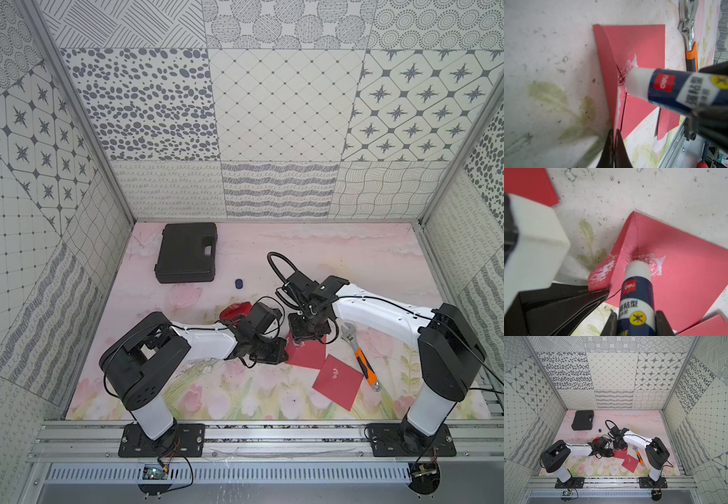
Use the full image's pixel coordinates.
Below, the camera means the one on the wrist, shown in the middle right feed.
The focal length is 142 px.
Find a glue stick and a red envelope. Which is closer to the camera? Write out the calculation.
Glue stick: pixel (636, 290), depth ≈ 9.7 cm
Red envelope: pixel (686, 268), depth ≈ 14.1 cm
Compare the depths: 9.7 < 14.1
Closer: glue stick
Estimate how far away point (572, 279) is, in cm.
16.9
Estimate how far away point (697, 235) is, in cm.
12.8
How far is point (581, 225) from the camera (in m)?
0.142
